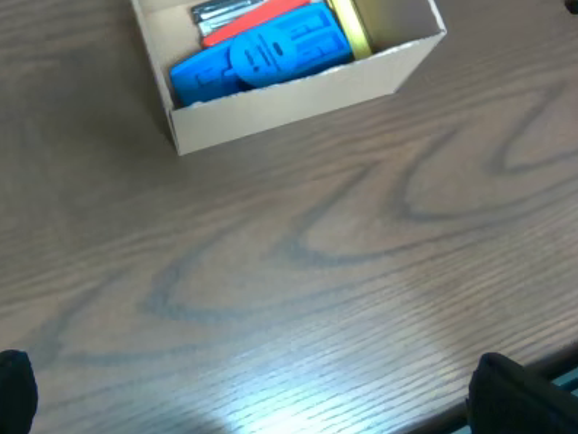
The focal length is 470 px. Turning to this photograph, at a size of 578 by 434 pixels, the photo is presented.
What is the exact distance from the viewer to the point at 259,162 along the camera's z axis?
38.6 cm

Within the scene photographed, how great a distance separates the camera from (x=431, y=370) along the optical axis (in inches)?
14.93

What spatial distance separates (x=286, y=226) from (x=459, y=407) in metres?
0.193

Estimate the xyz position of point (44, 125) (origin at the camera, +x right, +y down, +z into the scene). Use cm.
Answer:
(-19.8, -7.3, 36.4)

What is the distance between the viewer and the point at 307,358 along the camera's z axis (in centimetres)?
36.6

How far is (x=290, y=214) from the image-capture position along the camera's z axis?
0.383m

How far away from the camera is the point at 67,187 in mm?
359

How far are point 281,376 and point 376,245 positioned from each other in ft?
0.417

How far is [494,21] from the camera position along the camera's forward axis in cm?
44.0

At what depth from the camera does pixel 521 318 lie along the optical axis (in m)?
0.397

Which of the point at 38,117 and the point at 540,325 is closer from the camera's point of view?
the point at 38,117

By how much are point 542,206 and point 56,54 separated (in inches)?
16.82

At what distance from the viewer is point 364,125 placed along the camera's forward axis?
405 millimetres

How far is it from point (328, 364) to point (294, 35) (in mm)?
260

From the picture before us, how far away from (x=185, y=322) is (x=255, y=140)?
15.6cm

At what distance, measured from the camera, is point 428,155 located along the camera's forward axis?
0.409 meters

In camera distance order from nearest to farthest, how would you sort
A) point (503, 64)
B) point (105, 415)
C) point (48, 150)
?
point (105, 415) < point (48, 150) < point (503, 64)

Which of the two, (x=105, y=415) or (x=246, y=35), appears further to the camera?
(x=246, y=35)

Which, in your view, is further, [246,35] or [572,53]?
[572,53]

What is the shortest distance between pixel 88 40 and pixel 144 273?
0.202 metres

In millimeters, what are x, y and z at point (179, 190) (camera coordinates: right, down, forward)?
(-88, -22, 372)

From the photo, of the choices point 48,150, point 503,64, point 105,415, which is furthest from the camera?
point 503,64

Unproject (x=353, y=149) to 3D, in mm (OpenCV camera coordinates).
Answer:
(52, -56, 400)
